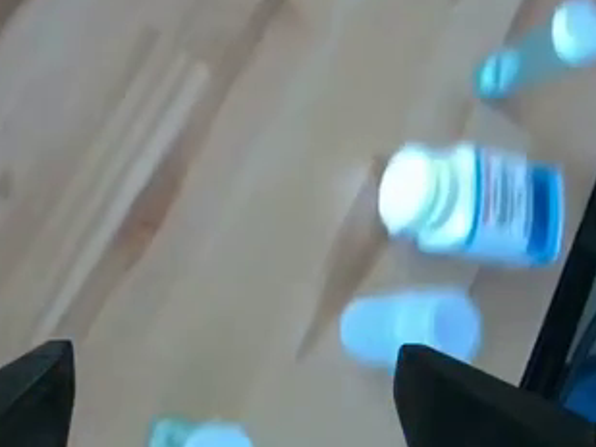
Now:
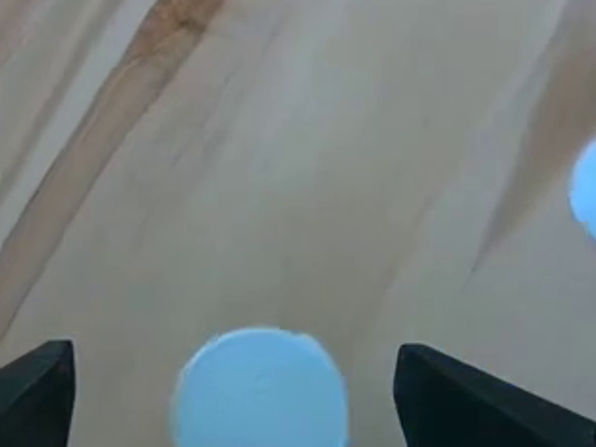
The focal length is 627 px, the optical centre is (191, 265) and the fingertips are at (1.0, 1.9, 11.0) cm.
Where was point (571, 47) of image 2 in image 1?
[341, 253]
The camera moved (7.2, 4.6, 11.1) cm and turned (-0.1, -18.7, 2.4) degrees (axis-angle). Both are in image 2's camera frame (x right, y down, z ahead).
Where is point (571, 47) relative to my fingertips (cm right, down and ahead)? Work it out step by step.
In image 1: (341, 253)
Lens distortion: small
With the camera's turn undone = (341, 253) rotated by (0.1, 18.7, -2.4) degrees = (584, 238)
Shift in y = 238 - 47 = 191 px
Pixels from centre = 238 - 265 = -27 px
Depth = (focal length * move down - pixels from centre * move ahead) / shift = (627 * 4.6 - (-27) * 11.1) / 191 = (2884.2 - (-299.7)) / 191 = 3183.9 / 191 = 16.7 cm
Right of the camera: about 10.3 cm
Down from the camera: about -5.9 cm
Offset = (right, down, depth) - fingertips = (10.3, -5.9, 16.7) - (1.0, 1.9, 11.0) = (9.3, -7.8, 5.7) cm
Between the fingers? no
